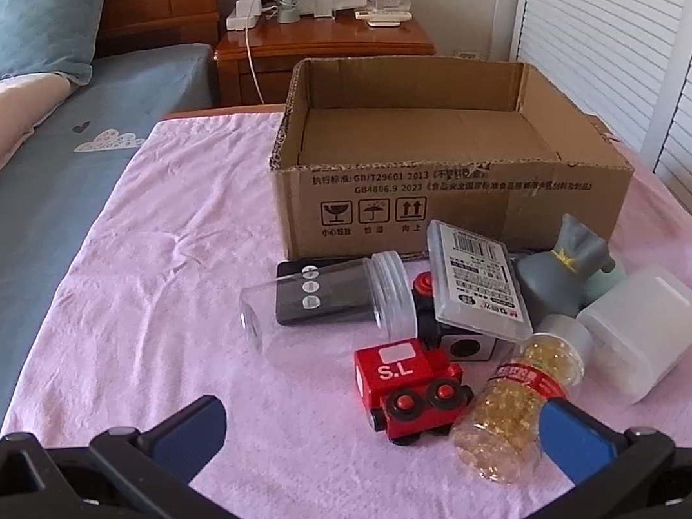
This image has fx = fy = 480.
1. Is the red toy train more than 10 centimeters wide, edge to edge? Write 1 for yes and 0 for no.
0
2. Is it the pink cloth seen at (x=139, y=335) or the red toy train that's farther from the camera?
pink cloth
3. Can you measure the pink cloth seen at (x=139, y=335) to the red toy train seen at (x=412, y=390) (cm)? A rough figure will do. Digits only.
18
